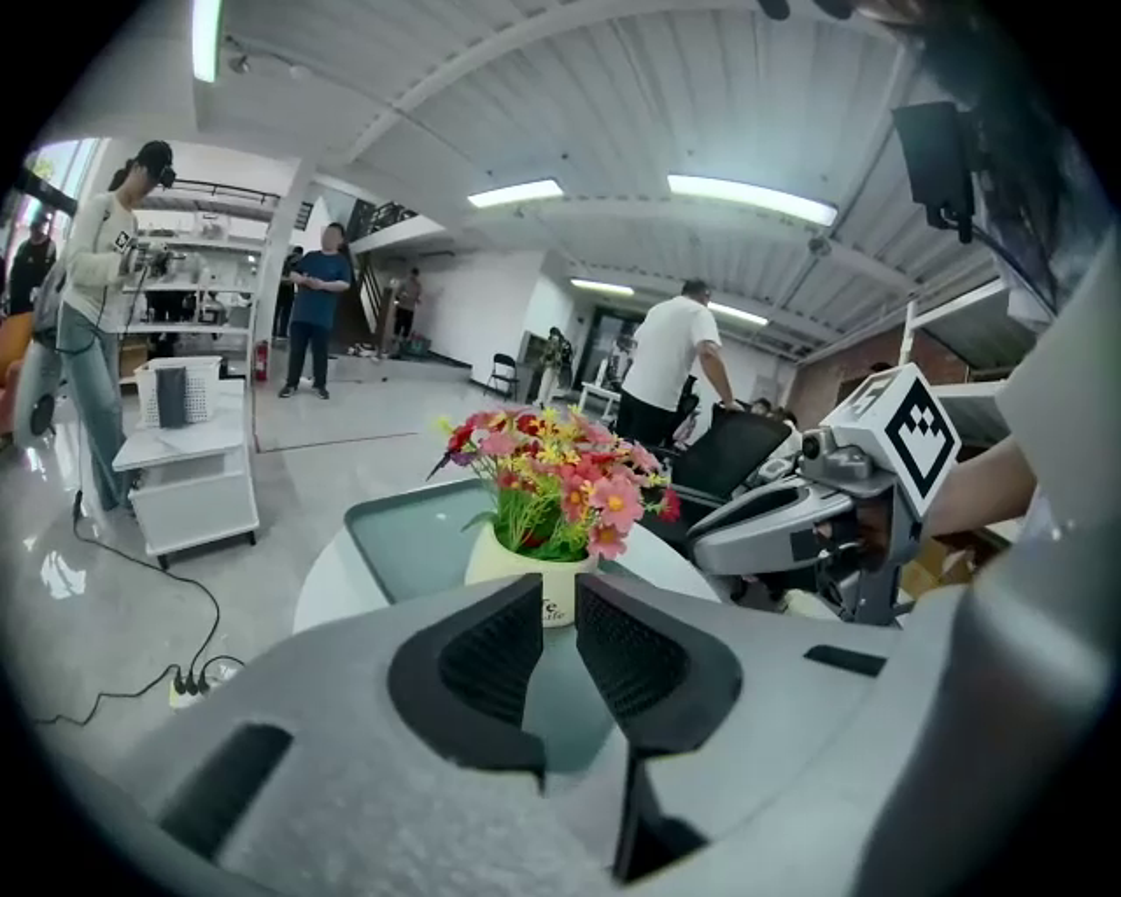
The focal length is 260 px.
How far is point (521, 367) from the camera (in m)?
4.55
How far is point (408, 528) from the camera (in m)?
0.29
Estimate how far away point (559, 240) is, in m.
3.54
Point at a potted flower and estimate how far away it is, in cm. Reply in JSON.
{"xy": [573, 487], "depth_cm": 15.9}
